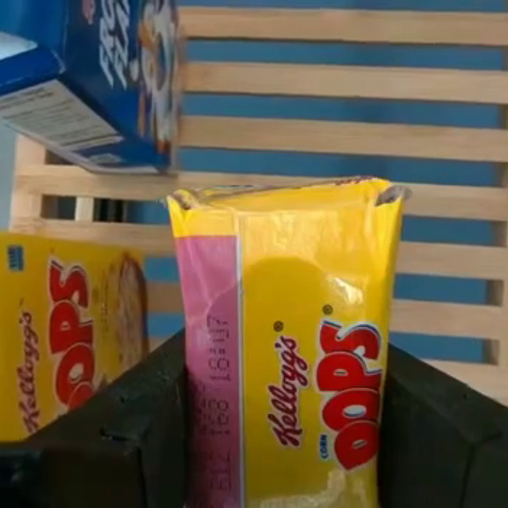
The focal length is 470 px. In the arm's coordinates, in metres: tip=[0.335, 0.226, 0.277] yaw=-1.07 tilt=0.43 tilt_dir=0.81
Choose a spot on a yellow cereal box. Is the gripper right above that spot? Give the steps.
Yellow cereal box: pixel (287, 251)
Where the gripper would land: (274, 347)
Error right in the picture: about 0.004 m
Error up in the picture: about 0.020 m
Picture right, in the arm's axes = (cos(yaw), sin(yaw)) = (cos(-1.07), sin(-1.07)) = (0.480, -0.877)
Picture up, in the arm's axes = (-sin(yaw), cos(yaw)) = (0.877, 0.480)
Move = error right * picture right + error up * picture up = 0.004 * (0.480, -0.877) + 0.020 * (0.877, 0.480) = (0.019, 0.006) m
Target = tip + move = (0.335, 0.226) + (0.019, 0.006) = (0.354, 0.232) m
Distance to move = sqrt(0.019^2 + 0.006^2) = 0.01992 m
Lined up (within 0.02 m)? 0.01992 < 0.02, so yes
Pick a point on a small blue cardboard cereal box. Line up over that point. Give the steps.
Small blue cardboard cereal box: pixel (64, 64)
Where the gripper would land: (274, 347)
Error right in the picture: about -0.049 m
Error up in the picture: about 0.065 m
Picture right, in the arm's axes = (cos(yaw), sin(yaw)) = (cos(-1.07), sin(-1.07)) = (0.480, -0.877)
Picture up, in the arm's axes = (-sin(yaw), cos(yaw)) = (0.877, 0.480)
Move = error right * picture right + error up * picture up = -0.049 * (0.480, -0.877) + 0.065 * (0.877, 0.480) = (0.033, 0.074) m
Target = tip + move = (0.335, 0.226) + (0.033, 0.074) = (0.368, 0.300) m
Distance to move = sqrt(0.033^2 + 0.074^2) = 0.081 m
Lined up before moving (within 0.02 m)? 0.081 >= 0.02, so no
